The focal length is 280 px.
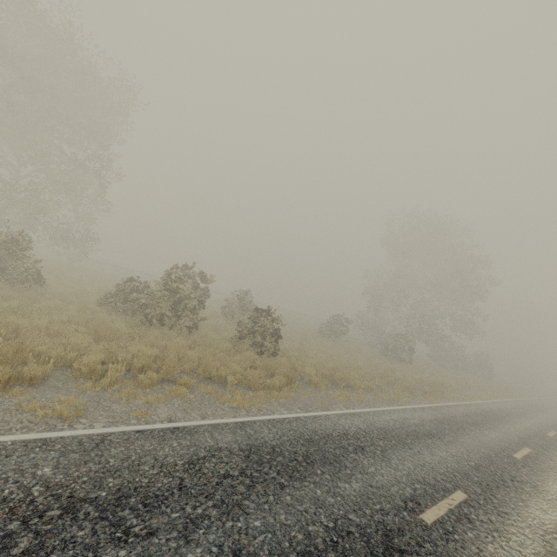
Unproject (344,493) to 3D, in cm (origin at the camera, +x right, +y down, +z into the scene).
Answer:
(113, 368, 478)

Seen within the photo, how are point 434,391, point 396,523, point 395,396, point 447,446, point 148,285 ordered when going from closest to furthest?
1. point 396,523
2. point 447,446
3. point 395,396
4. point 148,285
5. point 434,391

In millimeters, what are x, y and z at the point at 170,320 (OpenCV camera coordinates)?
(-5705, 2223, 14664)

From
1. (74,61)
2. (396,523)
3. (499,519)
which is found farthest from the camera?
(74,61)

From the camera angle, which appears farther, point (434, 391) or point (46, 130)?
point (46, 130)

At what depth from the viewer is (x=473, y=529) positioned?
4793mm

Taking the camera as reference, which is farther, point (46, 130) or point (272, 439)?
point (46, 130)

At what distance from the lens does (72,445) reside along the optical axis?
4211 mm

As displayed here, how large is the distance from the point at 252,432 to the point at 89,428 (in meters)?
3.10

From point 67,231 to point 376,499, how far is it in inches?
1097

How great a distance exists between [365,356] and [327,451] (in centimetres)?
1878

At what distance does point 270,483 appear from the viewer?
450 centimetres

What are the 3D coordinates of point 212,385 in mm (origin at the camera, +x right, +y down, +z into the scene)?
(-1885, 3083, 7988)

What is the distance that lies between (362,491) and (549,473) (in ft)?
26.5

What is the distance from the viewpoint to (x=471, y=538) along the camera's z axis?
4.56 m

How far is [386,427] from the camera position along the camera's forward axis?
8586 millimetres

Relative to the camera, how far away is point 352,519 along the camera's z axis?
4.21 m

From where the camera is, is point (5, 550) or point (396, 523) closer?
point (5, 550)

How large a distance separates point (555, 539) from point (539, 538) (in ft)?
1.53

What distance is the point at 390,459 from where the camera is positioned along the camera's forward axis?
646 cm

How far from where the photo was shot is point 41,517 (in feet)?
9.74

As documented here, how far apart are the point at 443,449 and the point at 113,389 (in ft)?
29.7

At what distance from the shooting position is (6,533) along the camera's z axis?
271 cm
